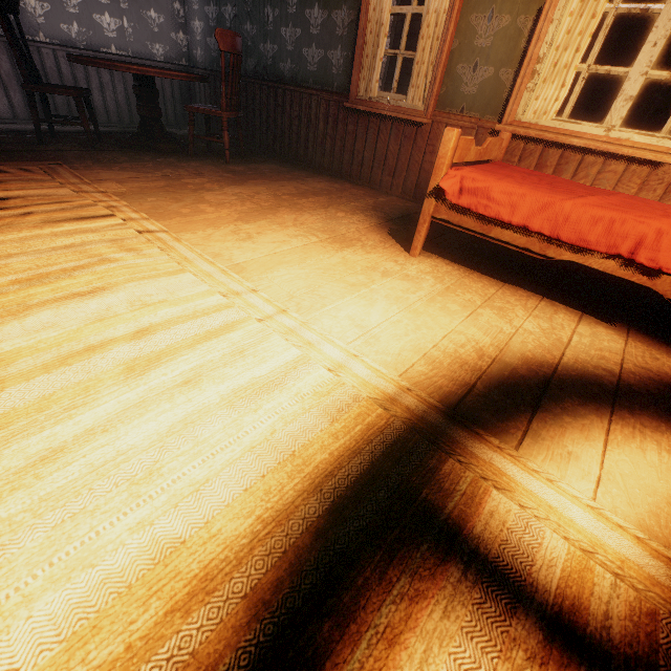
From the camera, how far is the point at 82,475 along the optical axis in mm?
846

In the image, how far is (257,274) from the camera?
193cm

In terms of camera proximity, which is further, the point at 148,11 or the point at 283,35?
the point at 148,11

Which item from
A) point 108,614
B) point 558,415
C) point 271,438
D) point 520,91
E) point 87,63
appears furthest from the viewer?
point 87,63

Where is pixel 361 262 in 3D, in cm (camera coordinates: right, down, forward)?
(17, -49, 226)

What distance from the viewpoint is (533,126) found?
2.81 m

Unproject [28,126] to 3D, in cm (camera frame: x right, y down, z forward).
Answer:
(-383, -261, 419)

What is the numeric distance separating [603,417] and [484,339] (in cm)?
57

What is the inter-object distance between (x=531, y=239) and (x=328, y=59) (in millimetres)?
3428

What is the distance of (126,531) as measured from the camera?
2.50 feet

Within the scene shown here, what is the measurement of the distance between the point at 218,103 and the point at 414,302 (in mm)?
5273

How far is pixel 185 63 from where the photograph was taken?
17.4ft

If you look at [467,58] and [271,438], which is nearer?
[271,438]

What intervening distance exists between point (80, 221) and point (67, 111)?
400 centimetres

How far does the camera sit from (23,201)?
216cm

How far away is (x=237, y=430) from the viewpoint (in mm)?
1017

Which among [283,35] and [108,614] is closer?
[108,614]

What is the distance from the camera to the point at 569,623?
2.46 feet

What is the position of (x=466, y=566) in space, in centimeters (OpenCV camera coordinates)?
(32, 56, 81)

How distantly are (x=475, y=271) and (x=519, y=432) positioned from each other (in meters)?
1.48

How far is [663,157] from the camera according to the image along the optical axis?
237cm

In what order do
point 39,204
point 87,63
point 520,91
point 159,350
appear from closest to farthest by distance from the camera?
point 159,350 < point 39,204 < point 520,91 < point 87,63

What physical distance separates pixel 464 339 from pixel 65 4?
6.17 m
